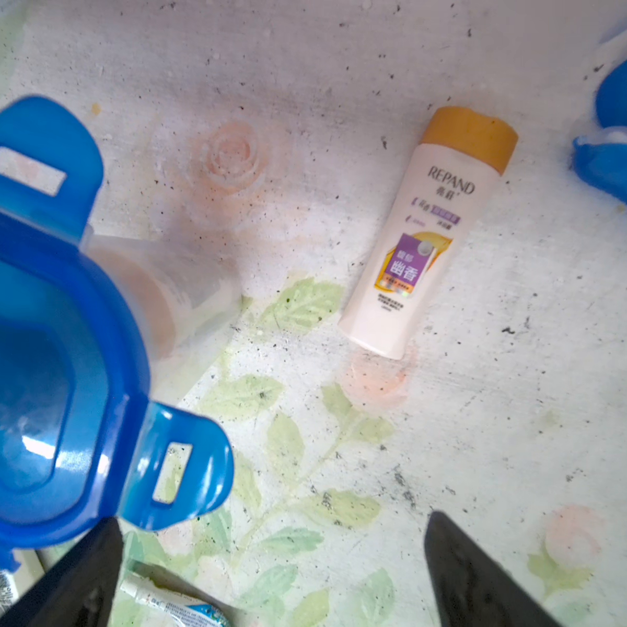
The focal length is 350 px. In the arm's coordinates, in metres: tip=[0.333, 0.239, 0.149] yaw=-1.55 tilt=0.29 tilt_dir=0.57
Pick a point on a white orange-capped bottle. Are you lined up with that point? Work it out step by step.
White orange-capped bottle: pixel (463, 153)
Where the gripper would land: (305, 362)
Error right in the image ≈ 0.074 m
Error up in the image ≈ 0.110 m
Image right, in the arm's axes = (cos(yaw), sin(yaw)) = (cos(-1.55), sin(-1.55)) = (0.021, -1.000)
Image up, in the arm's axes = (-sin(yaw), cos(yaw)) = (1.000, 0.021)
Move = error right × image right + error up × image up = 0.074 × (0.021, -1.000) + 0.110 × (1.000, 0.021) = (0.112, -0.072) m
Target = tip + move = (0.333, 0.239) + (0.112, -0.072) = (0.445, 0.167) m
Distance to move = √(0.112² + (-0.072)²) = 0.133 m
Lined up (within 0.02 m)? 0.133 ≥ 0.02, so no
